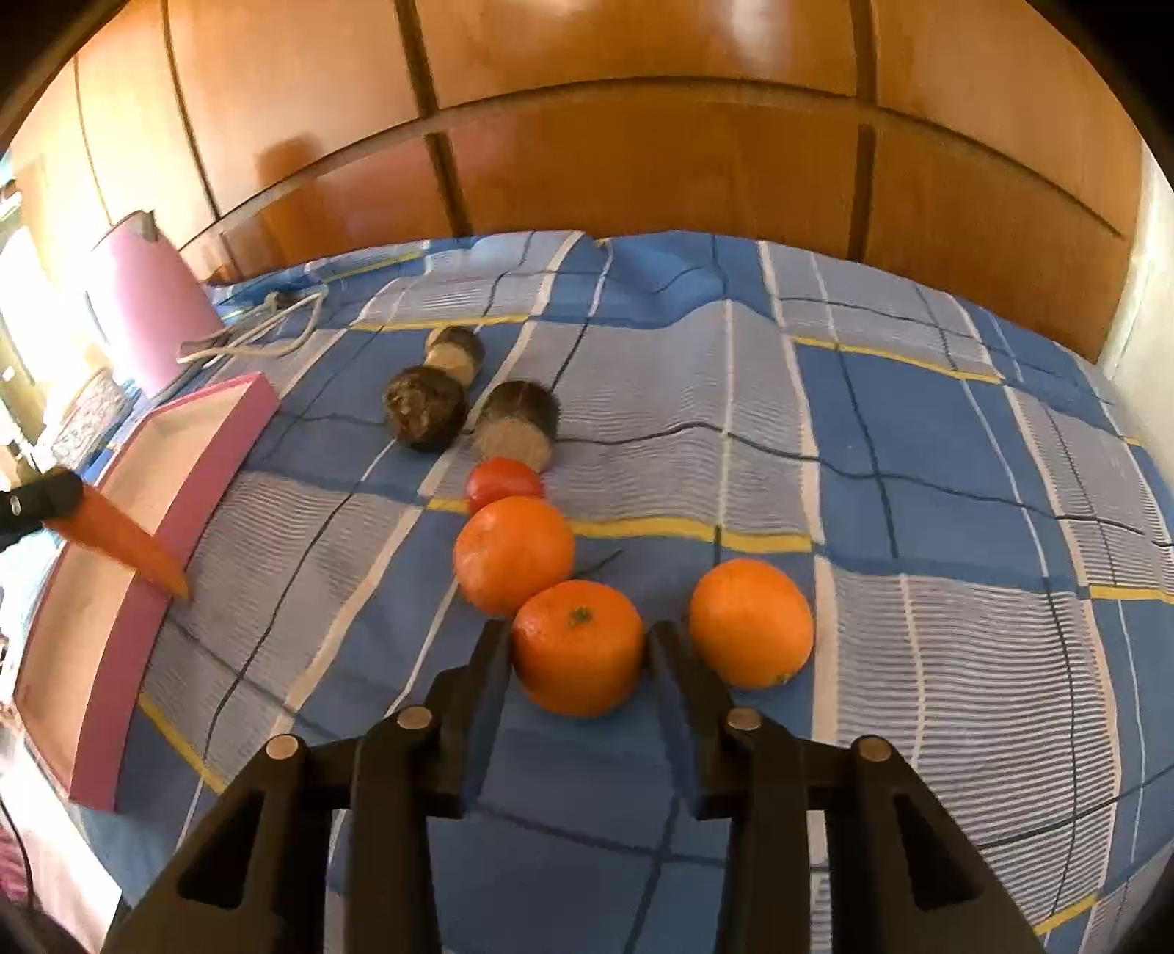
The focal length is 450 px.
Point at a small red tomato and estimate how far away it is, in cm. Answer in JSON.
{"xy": [499, 478], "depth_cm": 16.8}
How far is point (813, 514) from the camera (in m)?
0.161
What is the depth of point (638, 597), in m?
0.151
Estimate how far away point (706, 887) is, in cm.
8.7
